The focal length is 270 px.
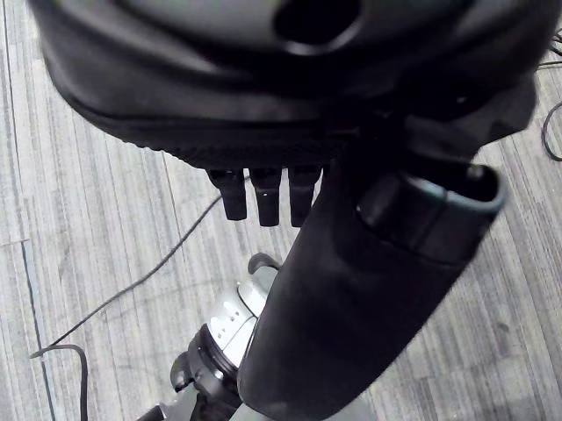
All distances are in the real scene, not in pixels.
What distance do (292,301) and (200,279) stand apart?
56.1 centimetres

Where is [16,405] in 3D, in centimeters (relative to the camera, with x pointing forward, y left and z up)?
(56.1, 60.8, -40.2)

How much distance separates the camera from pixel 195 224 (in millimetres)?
608

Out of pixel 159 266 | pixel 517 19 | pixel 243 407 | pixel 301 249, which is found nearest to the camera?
pixel 517 19

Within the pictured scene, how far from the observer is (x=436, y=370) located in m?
0.600

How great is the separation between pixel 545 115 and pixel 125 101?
3.051ft

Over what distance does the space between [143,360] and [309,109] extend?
697 millimetres

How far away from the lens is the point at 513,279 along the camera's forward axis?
622 millimetres

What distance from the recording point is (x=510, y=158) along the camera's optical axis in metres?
0.648

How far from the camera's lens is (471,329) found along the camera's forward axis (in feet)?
2.000

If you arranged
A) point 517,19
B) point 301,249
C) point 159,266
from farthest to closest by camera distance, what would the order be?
point 159,266 > point 301,249 > point 517,19

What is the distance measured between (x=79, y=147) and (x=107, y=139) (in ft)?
0.226

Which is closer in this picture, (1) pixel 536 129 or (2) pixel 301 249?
(2) pixel 301 249

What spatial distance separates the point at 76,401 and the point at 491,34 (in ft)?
2.733

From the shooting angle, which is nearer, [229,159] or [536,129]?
[229,159]

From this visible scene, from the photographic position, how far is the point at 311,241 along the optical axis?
0.075 metres

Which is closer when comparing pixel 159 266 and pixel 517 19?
pixel 517 19

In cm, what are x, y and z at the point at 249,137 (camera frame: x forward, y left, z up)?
(6.7, 1.1, 2.1)

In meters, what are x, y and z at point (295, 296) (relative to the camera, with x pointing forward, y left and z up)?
(0.084, 0.000, -0.024)

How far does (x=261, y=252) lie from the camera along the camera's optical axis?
605mm

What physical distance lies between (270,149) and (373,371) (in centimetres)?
8.0

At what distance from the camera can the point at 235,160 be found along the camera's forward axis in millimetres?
84

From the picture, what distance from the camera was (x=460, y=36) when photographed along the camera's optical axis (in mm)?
41
